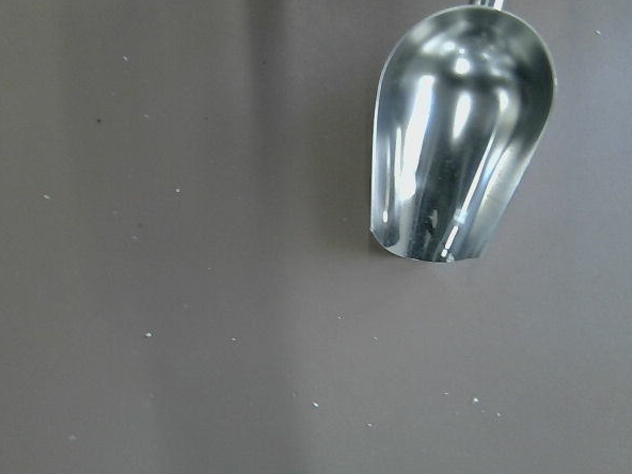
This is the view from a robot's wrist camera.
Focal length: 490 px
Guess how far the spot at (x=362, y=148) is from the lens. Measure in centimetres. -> approx. 32 centimeters
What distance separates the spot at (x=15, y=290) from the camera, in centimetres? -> approx. 32 centimeters
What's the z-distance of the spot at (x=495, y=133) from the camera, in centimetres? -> approx. 29 centimeters
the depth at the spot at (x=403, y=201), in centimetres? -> approx. 29 centimeters
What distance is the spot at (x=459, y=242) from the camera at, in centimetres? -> approx. 30 centimeters
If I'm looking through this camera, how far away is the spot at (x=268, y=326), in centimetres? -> approx. 32 centimeters
